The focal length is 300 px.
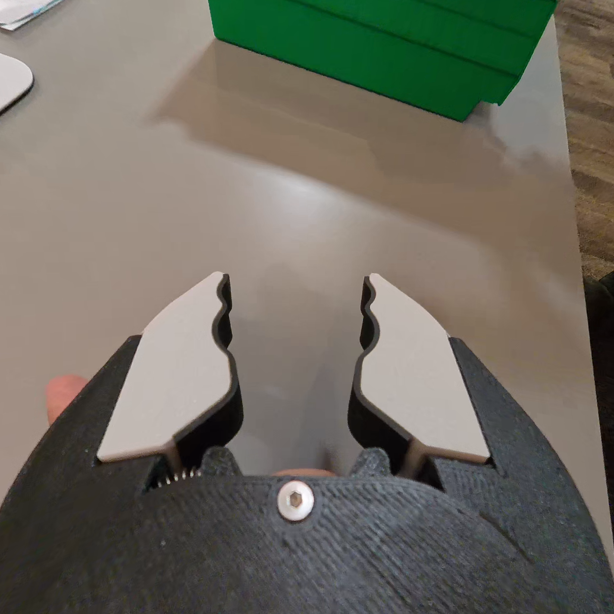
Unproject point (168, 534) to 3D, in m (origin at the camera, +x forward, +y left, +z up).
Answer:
(0.047, 0.021, -0.035)

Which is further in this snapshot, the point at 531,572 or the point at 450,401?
the point at 450,401

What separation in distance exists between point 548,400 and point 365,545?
21.2 centimetres

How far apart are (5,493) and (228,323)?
0.139m

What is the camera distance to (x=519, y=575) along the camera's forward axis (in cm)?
4.4

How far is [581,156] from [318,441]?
2.083m

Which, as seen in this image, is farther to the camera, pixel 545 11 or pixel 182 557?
pixel 545 11

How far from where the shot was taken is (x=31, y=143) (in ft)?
0.697

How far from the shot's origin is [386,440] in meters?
0.070

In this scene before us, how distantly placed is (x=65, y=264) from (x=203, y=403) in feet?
0.578

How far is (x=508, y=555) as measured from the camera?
0.046 meters

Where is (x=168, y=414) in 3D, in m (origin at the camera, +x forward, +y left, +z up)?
(0.068, 0.031, -0.024)

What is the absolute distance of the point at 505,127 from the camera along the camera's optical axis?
0.306 meters

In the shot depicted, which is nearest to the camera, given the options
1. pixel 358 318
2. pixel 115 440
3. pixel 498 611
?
pixel 498 611

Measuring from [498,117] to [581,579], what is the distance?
39.0 cm

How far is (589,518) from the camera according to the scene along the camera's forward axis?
5.4 cm

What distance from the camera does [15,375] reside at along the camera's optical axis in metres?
0.157

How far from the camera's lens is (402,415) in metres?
0.069

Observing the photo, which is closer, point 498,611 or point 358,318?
point 498,611

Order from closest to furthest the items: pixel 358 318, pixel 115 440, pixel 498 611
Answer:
pixel 498 611 → pixel 115 440 → pixel 358 318

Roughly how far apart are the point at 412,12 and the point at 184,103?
0.197m

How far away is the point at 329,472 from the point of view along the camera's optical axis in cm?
16.3

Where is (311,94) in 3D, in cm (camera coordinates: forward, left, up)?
(28.1, -0.4, 20.5)
